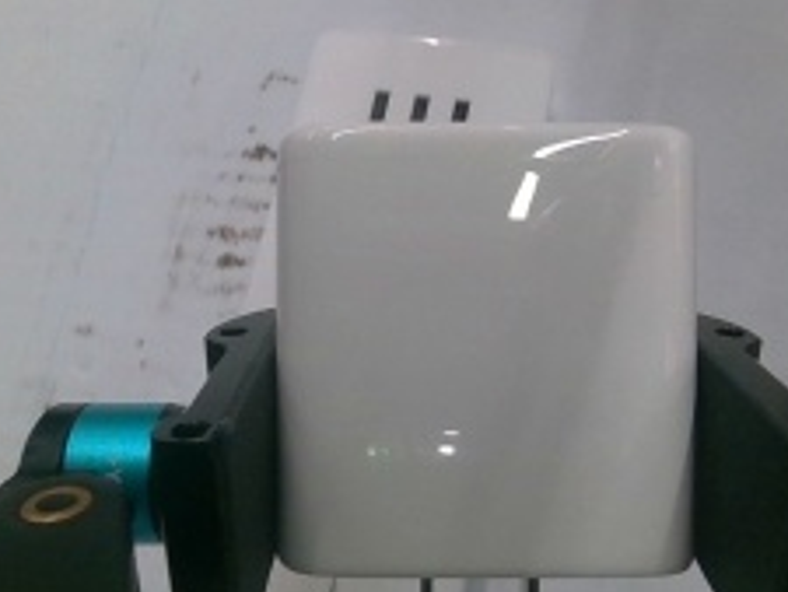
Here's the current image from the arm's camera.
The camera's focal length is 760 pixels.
The white charger block — how wide is it in reality in cm? Roughly is fine. Reply in plain English.
=> Best guess: 5 cm.
